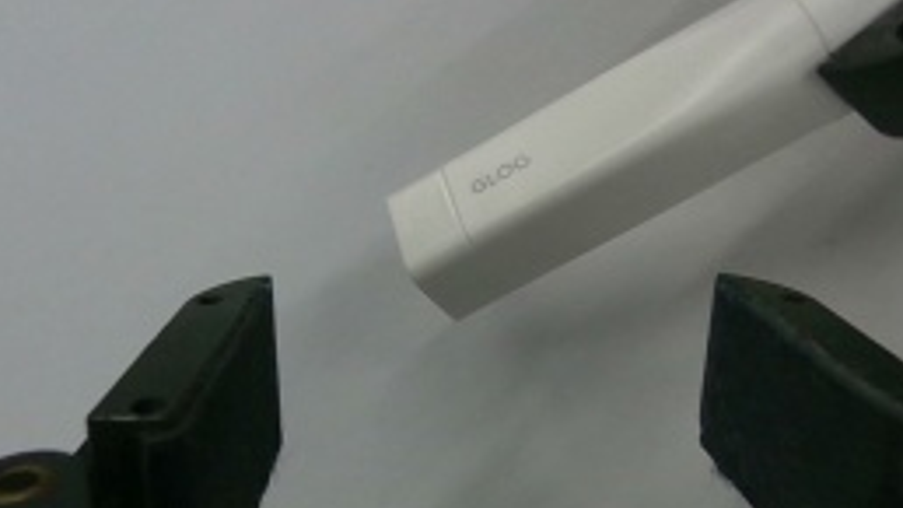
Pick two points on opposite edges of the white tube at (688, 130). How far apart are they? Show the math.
True size ≈ 2.3 cm
Edges: (644, 54), (719, 181)
Size in the image = sqrt((719 - 644)^2 + (181 - 54)^2) = 147 px
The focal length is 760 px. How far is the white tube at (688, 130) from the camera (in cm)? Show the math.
Distance = focal length * true size / size in the image = 760 * 2.3 / 147 = 11.9 cm
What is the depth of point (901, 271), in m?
0.151
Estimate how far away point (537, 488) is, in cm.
14.1
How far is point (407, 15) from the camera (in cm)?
22.1
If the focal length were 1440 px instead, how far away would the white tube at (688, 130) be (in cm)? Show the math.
Distance = focal length * true size / size in the image = 1440 * 2.3 / 147 = 22.5 cm
